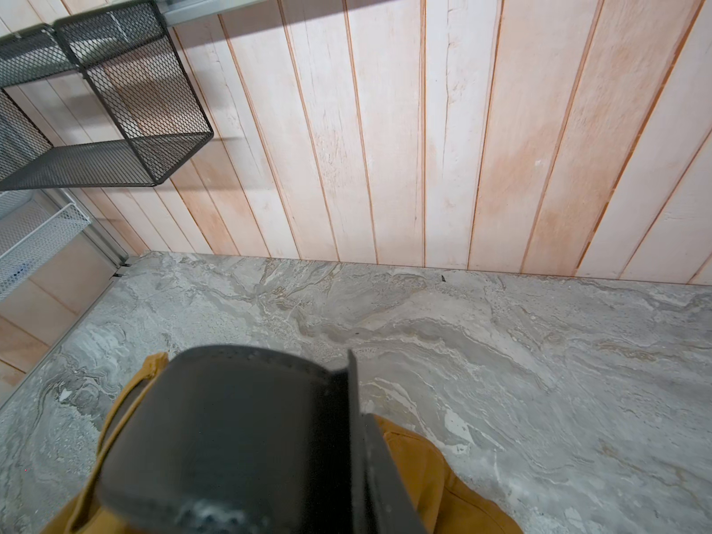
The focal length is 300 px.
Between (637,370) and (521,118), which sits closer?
(521,118)

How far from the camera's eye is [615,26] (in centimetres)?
26.3

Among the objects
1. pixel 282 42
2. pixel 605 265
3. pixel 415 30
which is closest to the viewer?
pixel 415 30

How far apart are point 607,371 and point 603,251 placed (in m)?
0.140

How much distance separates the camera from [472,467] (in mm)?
313

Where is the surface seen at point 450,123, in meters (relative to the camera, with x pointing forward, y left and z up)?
(0.346, -0.106, 0.153)

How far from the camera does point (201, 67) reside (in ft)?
1.175

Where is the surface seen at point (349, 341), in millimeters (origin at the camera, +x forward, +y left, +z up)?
(429, 12, -99)

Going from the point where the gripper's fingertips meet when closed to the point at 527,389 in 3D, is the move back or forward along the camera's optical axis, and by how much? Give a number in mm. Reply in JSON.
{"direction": "forward", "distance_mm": 257}

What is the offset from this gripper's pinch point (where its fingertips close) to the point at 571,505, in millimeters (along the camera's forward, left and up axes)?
(190, -199, -150)

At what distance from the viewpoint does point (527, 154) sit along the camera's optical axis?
346 mm

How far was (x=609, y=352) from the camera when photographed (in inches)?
14.34

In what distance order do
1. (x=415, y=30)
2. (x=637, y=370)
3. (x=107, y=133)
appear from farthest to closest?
(x=107, y=133) → (x=637, y=370) → (x=415, y=30)

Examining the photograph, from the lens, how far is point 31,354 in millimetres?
520

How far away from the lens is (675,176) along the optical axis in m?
0.324

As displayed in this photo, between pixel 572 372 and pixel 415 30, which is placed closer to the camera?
pixel 415 30

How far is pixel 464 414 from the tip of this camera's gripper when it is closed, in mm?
298

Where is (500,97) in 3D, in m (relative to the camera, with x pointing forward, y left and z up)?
(0.318, -0.148, 0.164)

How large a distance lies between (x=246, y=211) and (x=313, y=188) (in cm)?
14.4

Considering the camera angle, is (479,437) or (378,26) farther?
(479,437)

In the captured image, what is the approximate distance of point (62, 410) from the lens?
0.438 metres

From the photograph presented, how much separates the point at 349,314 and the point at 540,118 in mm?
323

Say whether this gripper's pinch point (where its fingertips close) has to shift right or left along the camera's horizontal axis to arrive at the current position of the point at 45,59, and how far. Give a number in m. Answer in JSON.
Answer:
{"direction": "left", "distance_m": 0.257}

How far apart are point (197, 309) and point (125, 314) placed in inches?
6.42

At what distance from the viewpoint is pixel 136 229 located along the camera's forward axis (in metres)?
0.624

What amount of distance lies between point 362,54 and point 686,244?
416 mm

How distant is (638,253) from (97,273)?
961 mm
